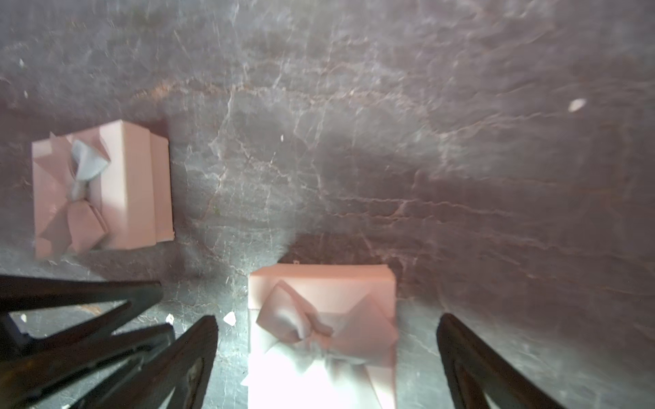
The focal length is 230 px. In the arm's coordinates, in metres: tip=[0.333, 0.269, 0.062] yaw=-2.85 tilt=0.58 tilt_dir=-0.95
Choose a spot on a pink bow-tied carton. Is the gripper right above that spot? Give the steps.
Pink bow-tied carton: at (331, 305)
Where the gripper would land: (330, 318)
Error right in the picture ≈ 0.000 m
Error up in the picture ≈ 0.005 m
Picture right, in the arm's axes = (cos(yaw), sin(yaw)) = (cos(-2.85), sin(-2.85)) = (-0.958, -0.287)
Picture up, in the arm's axes = (-sin(yaw), cos(yaw)) = (0.287, -0.958)
Move = error right × picture right + error up × picture up = 0.000 × (-0.958, -0.287) + 0.005 × (0.287, -0.958) = (0.001, -0.005) m
Target = tip + move = (0.333, 0.269) + (0.001, -0.005) = (0.334, 0.264) m
Distance to move = √(0.001² + (-0.005)²) = 0.005 m
Lined up (within 0.02 m)? 0.005 < 0.02, so yes
